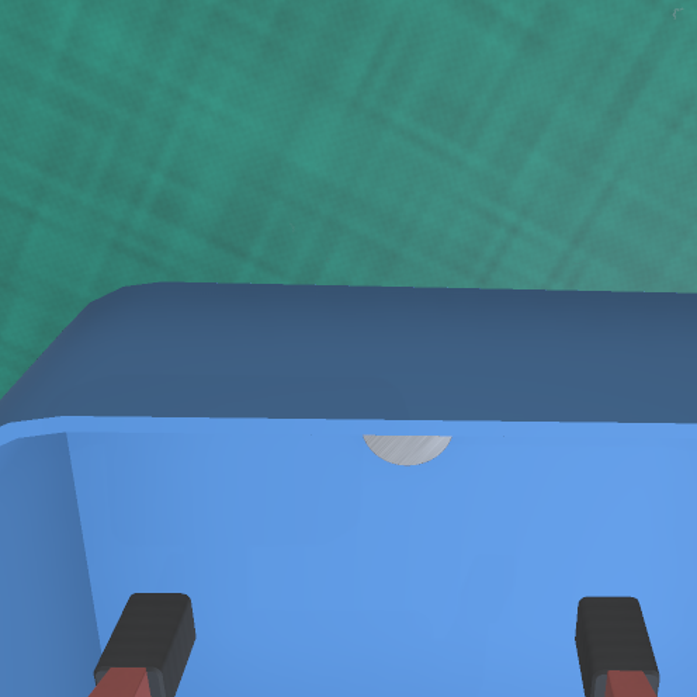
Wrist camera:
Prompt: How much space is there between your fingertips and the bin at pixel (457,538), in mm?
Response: around 82 mm

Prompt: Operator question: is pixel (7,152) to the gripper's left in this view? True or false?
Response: true

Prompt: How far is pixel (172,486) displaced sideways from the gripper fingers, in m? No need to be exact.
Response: 0.06 m left

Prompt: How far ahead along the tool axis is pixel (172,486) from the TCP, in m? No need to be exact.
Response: around 0.07 m

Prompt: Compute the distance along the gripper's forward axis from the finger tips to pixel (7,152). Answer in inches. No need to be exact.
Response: around 3 in

